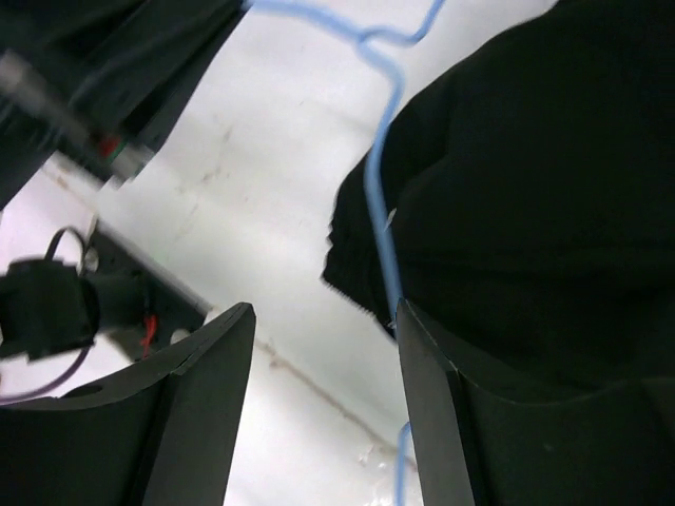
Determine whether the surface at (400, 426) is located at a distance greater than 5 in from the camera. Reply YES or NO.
YES
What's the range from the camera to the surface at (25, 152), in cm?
14.5 cm
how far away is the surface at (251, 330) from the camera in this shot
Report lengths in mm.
151 mm
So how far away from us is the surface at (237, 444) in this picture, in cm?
40.8 cm
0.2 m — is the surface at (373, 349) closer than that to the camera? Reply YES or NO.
NO
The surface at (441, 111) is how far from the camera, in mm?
236 mm
